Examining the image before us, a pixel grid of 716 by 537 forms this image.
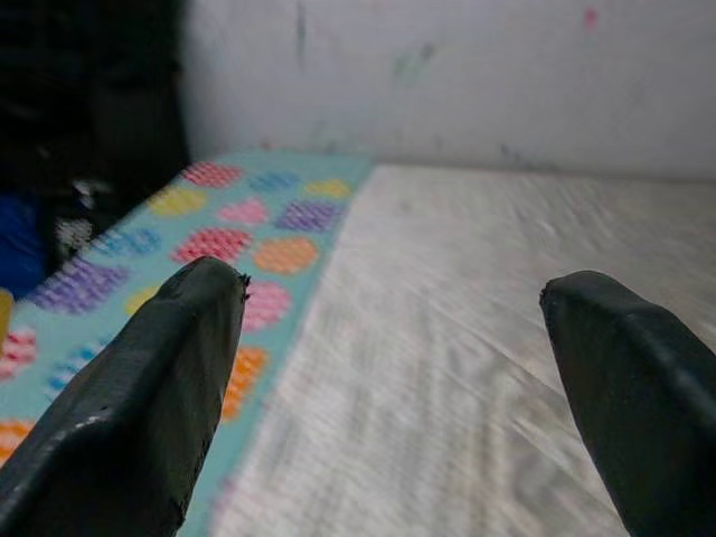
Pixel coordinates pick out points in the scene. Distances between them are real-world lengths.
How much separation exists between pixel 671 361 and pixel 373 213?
3.187 feet

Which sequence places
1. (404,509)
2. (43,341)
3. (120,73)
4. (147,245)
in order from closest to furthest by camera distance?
1. (404,509)
2. (43,341)
3. (147,245)
4. (120,73)

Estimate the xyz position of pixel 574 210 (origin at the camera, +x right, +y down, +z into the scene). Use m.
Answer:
(0.500, -0.129, 1.049)

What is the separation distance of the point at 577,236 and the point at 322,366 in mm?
631

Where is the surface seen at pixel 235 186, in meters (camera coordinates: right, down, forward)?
(-0.311, -0.201, 1.136)

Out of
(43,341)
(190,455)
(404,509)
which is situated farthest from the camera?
(43,341)

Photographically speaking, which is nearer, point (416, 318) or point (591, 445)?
point (591, 445)

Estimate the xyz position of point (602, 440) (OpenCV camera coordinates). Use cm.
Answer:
(4.4, 3.2, 8.2)

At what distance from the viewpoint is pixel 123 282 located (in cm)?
79.8

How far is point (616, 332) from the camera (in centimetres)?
7.5

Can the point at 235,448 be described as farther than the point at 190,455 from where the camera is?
Yes

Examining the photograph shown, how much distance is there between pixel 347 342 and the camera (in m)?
0.67

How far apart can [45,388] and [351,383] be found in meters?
0.41

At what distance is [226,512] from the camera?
453mm

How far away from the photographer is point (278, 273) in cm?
82.2

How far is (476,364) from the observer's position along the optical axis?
0.63 m

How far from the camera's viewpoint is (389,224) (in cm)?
98.0

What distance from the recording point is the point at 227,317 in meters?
0.09

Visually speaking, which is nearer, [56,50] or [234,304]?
[234,304]

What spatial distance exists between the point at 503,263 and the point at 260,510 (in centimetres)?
59.9

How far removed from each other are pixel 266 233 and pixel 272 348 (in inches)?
13.68

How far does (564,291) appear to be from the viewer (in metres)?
0.09

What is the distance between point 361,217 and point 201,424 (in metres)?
0.94
